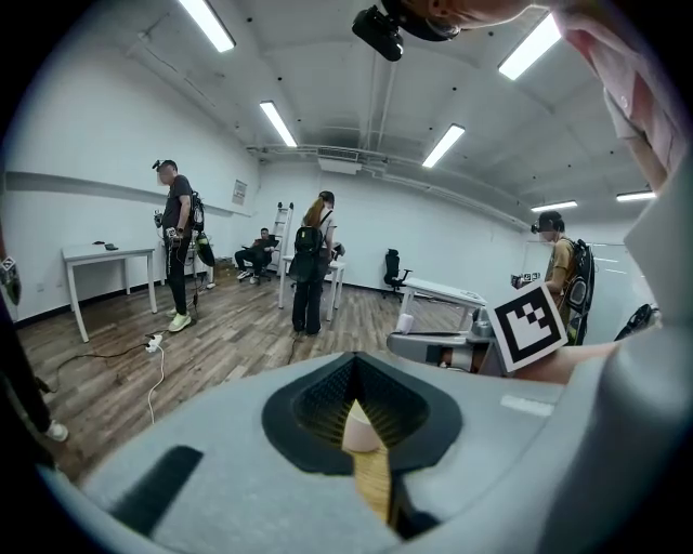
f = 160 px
<question>Which lies at a shorter distance from the camera: the office chair at (391, 268) or the backpack at (313, 266)?</question>
<answer>backpack</answer>
<question>How far back from the lens is the surface at (435, 302)? Report lengths in m. Round it.</question>
<answer>3.8</answer>
<question>Estimate the camera's range to the surface at (217, 161). Report lengths in m. Round it.</question>
<answer>2.3</answer>
